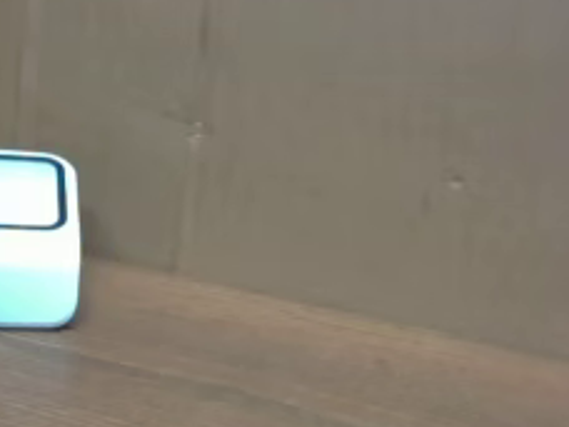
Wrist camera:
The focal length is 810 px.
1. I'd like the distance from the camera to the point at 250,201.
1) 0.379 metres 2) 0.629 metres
2) 0.629 metres
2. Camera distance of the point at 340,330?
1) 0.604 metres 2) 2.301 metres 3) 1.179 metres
1) 0.604 metres
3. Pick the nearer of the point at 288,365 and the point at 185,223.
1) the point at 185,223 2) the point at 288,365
2) the point at 288,365
